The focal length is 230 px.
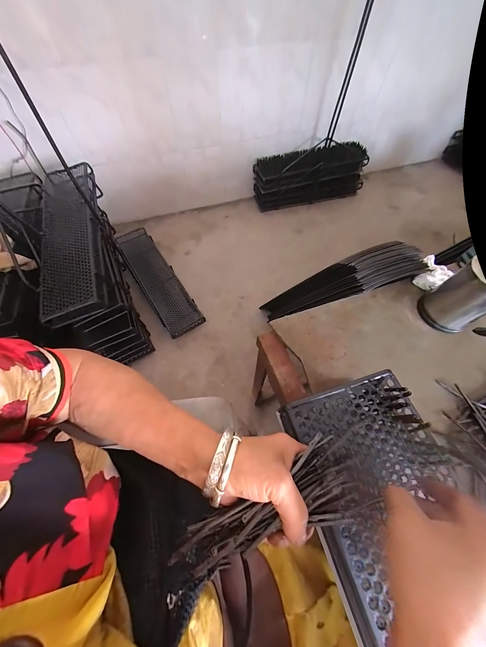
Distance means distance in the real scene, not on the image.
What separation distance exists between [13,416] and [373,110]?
153.9cm

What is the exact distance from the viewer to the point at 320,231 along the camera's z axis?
44.02 inches

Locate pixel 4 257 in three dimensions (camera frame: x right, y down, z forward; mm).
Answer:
(-612, -170, 592)

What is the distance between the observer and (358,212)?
1101 mm

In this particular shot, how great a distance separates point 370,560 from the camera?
208 mm

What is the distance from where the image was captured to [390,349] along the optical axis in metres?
0.39

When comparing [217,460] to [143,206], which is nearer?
[217,460]

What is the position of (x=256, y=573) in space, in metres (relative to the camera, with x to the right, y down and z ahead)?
(0.016, 0.294, 0.271)

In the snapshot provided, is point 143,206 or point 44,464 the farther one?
point 143,206

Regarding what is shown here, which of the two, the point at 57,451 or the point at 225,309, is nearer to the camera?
the point at 57,451

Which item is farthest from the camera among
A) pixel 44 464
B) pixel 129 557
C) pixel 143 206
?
pixel 143 206

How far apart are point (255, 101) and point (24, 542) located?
1235 millimetres

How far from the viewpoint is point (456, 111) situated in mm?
1025

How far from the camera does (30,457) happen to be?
176 millimetres

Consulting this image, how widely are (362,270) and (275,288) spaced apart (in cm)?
68.1

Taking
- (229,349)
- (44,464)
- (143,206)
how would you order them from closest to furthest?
(44,464)
(229,349)
(143,206)

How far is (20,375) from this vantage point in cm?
20.6

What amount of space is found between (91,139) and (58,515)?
4.745ft

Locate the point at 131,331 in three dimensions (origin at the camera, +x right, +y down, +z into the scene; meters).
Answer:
(-0.348, 0.025, 0.720)

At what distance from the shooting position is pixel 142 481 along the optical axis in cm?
24.9

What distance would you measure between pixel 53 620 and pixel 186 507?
0.400 ft

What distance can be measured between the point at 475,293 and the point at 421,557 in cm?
35.2

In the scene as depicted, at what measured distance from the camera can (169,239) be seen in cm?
137.6
